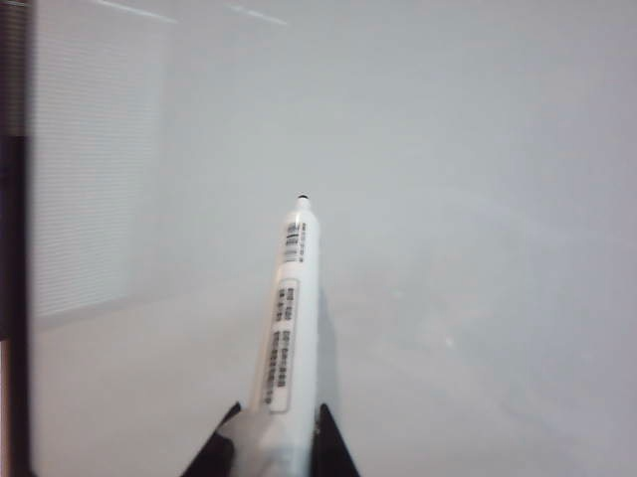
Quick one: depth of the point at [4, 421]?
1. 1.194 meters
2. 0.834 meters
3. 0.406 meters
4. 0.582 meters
4
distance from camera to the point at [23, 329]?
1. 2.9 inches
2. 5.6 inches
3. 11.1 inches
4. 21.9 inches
4
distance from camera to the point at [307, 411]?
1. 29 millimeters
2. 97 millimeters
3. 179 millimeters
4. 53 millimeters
2
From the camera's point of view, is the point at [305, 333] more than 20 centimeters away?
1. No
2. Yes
1
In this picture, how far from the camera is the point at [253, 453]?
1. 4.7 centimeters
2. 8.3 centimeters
2
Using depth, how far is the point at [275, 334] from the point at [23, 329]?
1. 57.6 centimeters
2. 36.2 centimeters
1
